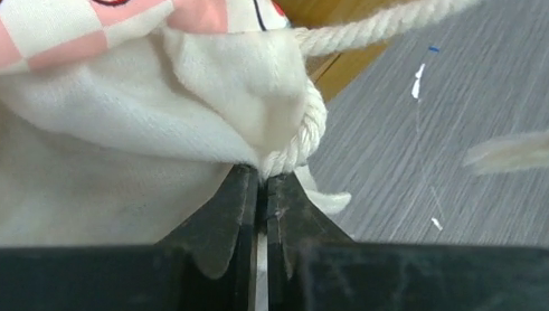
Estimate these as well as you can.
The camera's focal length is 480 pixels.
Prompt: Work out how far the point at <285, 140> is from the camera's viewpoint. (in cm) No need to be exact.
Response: roughly 13 cm

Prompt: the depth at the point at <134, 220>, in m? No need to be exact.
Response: roughly 0.13 m

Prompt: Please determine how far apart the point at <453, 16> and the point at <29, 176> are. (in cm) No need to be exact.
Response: roughly 30 cm

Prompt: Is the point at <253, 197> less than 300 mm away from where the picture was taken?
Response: yes

